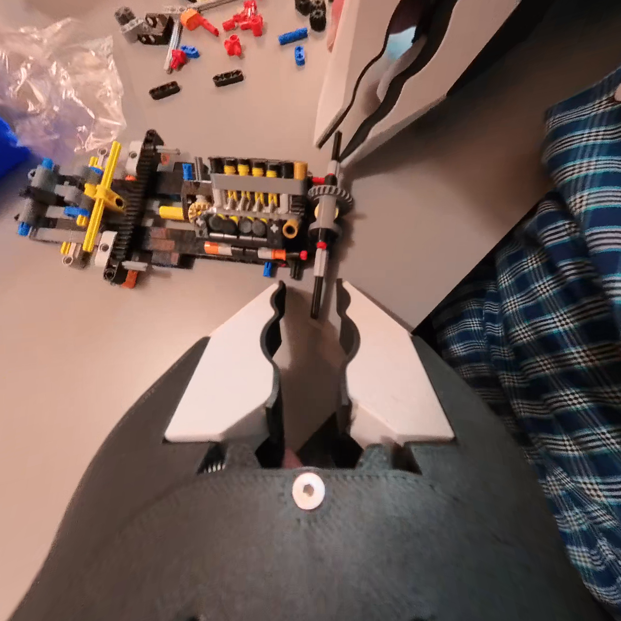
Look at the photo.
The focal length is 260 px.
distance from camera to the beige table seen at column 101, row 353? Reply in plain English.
The beige table seen at column 101, row 353 appears at a camera distance of 15.7 centimetres.

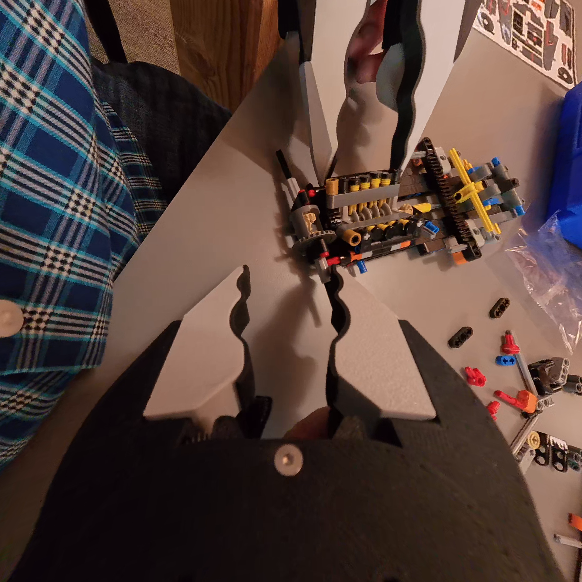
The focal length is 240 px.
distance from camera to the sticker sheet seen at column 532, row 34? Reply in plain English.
The sticker sheet seen at column 532, row 34 appears at a camera distance of 28.7 centimetres.

